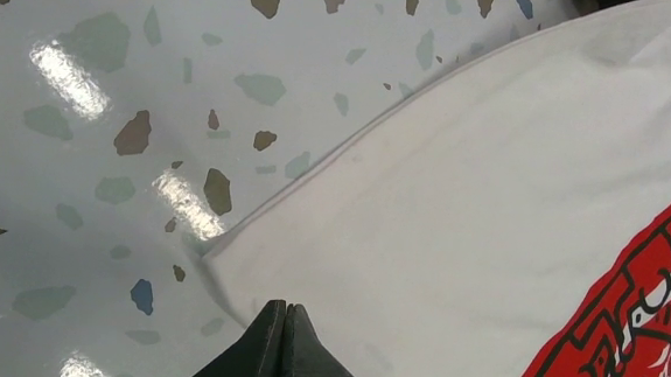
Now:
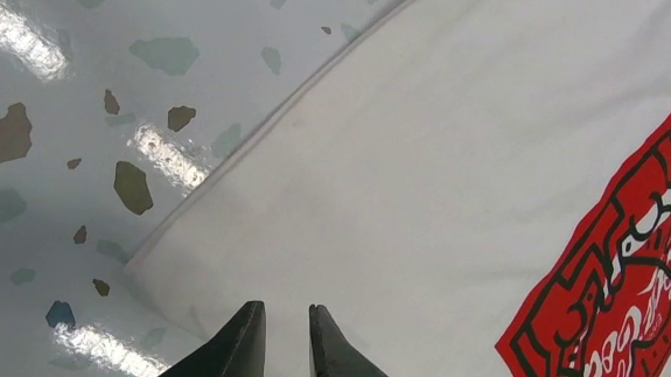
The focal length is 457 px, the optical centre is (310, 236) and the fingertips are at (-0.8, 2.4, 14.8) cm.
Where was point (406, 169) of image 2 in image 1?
[442, 213]
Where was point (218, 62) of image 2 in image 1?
[300, 100]
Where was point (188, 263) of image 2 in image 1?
[253, 264]
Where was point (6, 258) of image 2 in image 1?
[110, 234]
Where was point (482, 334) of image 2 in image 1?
out of view
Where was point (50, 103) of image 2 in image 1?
[168, 114]
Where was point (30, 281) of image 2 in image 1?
[125, 258]
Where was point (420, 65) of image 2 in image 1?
[460, 125]
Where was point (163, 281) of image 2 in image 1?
[230, 277]
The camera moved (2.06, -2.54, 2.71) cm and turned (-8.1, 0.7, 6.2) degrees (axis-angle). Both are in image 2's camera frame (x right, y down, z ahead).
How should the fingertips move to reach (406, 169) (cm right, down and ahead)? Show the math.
In image 1: (442, 213)
Lens distortion: small
Without the rotation = (442, 213) rotated by (8.1, -0.7, -6.2) degrees = (432, 133)
Disparity in y = 133 - 169 = -36 px
Pixels from centre = 133 - 236 = -103 px
Depth = (focal length · move down - pixels from centre · move ahead) / disparity = (457 · (-2.54) - (-103) · 2.71) / (-36) = (-1160.78 - (-279.13)) / (-36) = -881.65 / (-36) = 24.5 cm
Right of the camera = (x - centre x) · depth / focal length = (406 - 310) · 24.5 / 457 = 5.1 cm
Down from the camera = (y - centre y) · depth / focal length = (169 - 236) · 24.5 / 457 = -3.6 cm
Offset = (right, down, depth) - fingertips = (5.1, -3.6, 24.5) - (-0.8, 2.4, 14.8) = (5.9, -6.0, 9.7) cm
Is that point where the fingertips would close? no
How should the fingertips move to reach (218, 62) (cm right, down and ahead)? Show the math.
In image 1: (300, 100)
Lens distortion: small
Without the rotation = (300, 100) rotated by (8.1, -0.7, -6.2) degrees = (275, 28)
Disparity in x = 275 - 218 = 57 px
Pixels from centre = 275 - 310 = -35 px
Depth = (focal length · move right - pixels from centre · move ahead) / disparity = (457 · 2.06 - (-35) · 2.71) / 57 = (941.42 - (-94.85)) / 57 = 1036.27 / 57 = 18.2 cm
Right of the camera = (x - centre x) · depth / focal length = (218 - 310) · 18.2 / 457 = -3.7 cm
Down from the camera = (y - centre y) · depth / focal length = (62 - 236) · 18.2 / 457 = -6.9 cm
Offset = (right, down, depth) - fingertips = (-3.7, -6.9, 18.2) - (-0.8, 2.4, 14.8) = (-2.9, -9.3, 3.4) cm
Is that point where the fingertips would close? no
